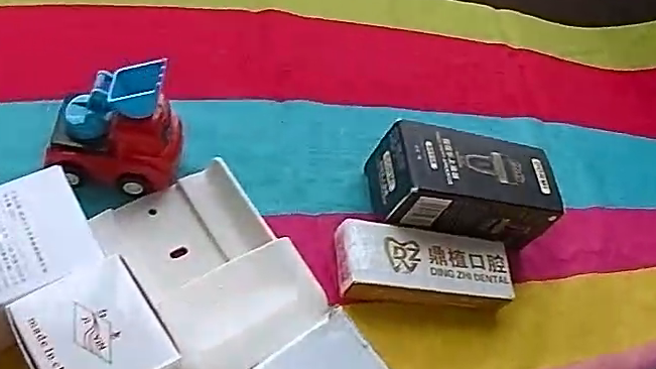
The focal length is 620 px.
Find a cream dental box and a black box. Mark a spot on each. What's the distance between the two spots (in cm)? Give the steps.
Cream dental box: pixel (427, 266), depth ≈ 26.2 cm
Black box: pixel (463, 186), depth ≈ 26.0 cm
Gap in the image plane ≈ 3.7 cm
Depth gap = 26.2 - 26.0 = 0.2 cm
Straight-line distance = √(gap in the image plane² + depth gap²) = √(3.7² + 0.2²) = 3.7 cm
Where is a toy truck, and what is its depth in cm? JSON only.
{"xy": [120, 140], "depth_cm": 22.0}
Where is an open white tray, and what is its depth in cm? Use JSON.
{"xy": [216, 276], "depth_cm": 21.4}
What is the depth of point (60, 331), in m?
0.167
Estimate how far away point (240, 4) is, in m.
0.320
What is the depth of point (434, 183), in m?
0.254
